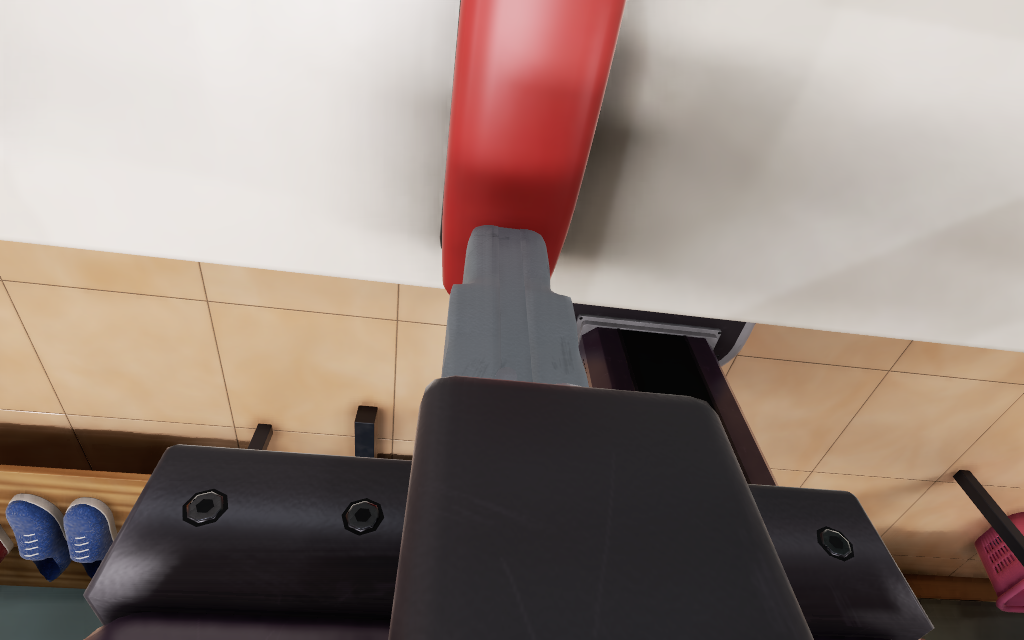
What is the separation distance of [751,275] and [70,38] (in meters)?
0.233

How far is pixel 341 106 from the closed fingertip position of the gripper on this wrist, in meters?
0.073

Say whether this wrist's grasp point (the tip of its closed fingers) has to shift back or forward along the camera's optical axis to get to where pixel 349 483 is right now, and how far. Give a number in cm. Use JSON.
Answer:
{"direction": "back", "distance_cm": 8.8}

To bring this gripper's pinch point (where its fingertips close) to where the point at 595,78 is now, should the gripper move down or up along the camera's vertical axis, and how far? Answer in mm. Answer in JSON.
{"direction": "up", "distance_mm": 40}

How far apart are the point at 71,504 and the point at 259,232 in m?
1.551

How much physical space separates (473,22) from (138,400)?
162.8 cm

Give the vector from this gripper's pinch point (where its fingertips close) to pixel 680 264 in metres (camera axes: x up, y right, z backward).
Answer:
(0.007, 0.067, -0.053)

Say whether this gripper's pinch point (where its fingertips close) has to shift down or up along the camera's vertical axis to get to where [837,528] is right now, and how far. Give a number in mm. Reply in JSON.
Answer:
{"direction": "down", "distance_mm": 42}

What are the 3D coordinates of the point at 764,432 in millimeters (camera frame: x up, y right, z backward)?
(-317, 711, -1568)

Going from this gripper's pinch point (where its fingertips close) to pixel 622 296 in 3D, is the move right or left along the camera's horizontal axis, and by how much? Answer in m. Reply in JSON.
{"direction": "right", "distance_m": 0.046}

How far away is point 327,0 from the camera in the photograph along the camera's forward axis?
15.4 cm

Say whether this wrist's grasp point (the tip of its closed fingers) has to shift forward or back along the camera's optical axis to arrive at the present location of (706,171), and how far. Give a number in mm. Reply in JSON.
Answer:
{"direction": "forward", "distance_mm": 30}

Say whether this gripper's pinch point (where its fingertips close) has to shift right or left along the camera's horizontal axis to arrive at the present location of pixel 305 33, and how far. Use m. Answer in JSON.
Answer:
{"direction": "left", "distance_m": 0.056}

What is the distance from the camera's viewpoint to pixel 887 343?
1378 millimetres

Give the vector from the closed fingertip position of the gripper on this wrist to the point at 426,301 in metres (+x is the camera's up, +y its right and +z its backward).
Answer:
(0.028, -0.190, -1.100)

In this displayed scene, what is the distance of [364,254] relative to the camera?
0.204 meters

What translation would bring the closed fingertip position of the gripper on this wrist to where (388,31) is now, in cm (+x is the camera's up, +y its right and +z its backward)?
(6.8, -3.2, -0.2)

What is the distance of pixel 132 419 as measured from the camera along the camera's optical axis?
4.796 ft

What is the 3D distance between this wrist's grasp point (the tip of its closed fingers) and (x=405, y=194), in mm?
54

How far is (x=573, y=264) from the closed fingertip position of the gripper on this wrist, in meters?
0.058
